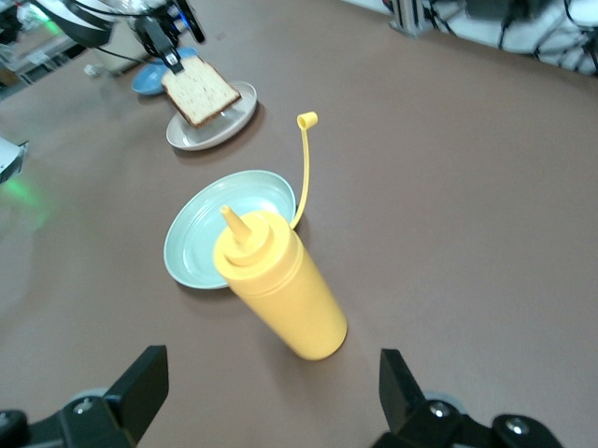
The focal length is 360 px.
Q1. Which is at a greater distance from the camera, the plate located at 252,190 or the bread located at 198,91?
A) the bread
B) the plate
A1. A)

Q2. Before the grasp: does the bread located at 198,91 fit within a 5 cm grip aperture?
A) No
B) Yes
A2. A)

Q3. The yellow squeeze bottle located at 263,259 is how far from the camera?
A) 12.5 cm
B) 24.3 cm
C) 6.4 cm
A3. B)

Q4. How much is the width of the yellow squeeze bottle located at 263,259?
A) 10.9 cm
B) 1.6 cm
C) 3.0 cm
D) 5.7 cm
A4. D)

